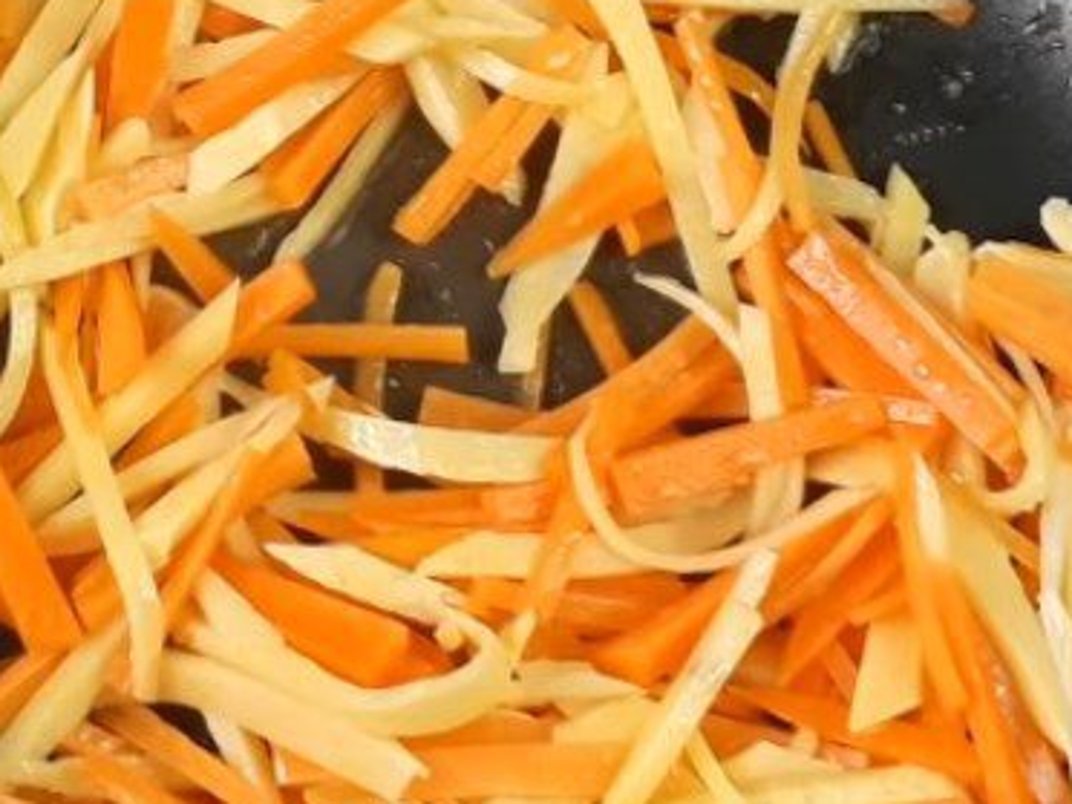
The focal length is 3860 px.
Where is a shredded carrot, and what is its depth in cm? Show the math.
Pixel: (733, 456)
Endpoints: (615, 497), (883, 407)
Apparent size = sqrt((883 - 615)**2 + (497 - 407)**2) = 283 px
Real size ~ 4.3 cm
Distance from the camera = focal length * real size / apparent size = 3860 * 4.3 / 283 = 58.7 cm
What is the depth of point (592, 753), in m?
0.566
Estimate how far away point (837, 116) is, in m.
0.635
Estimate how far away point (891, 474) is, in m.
0.585
